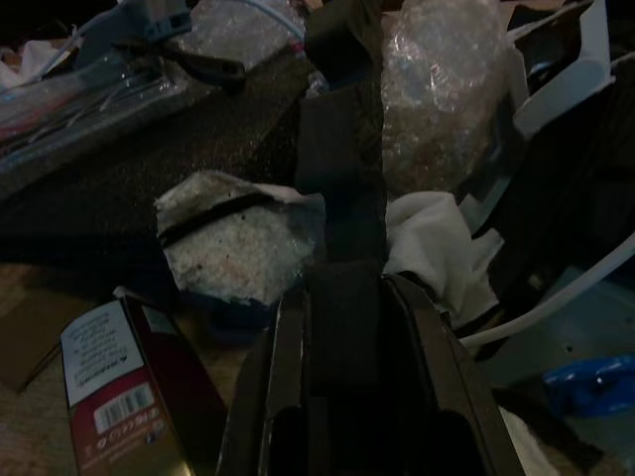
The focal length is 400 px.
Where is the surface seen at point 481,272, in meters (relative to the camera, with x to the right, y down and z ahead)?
(0.051, 0.013, 0.128)

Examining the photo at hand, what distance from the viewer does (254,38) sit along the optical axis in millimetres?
265

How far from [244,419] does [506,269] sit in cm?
9.7

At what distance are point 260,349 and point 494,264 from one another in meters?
0.087

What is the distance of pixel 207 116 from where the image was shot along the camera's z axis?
0.712 feet

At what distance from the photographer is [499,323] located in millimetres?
120

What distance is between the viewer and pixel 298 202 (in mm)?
122

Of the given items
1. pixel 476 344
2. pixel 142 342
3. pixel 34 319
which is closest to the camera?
pixel 476 344

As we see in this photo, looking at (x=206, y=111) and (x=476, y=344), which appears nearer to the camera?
(x=476, y=344)

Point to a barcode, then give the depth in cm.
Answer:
(124, 397), 14.6 cm

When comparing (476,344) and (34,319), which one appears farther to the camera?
(34,319)

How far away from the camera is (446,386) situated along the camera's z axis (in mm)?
67

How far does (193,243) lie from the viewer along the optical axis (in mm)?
120

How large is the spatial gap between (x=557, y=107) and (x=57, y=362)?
0.240 metres

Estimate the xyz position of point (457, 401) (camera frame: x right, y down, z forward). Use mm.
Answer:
(22, 27, 65)

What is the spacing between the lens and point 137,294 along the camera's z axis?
0.194 meters

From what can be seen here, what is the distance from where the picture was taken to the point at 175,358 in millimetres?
170

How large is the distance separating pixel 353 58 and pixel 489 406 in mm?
123
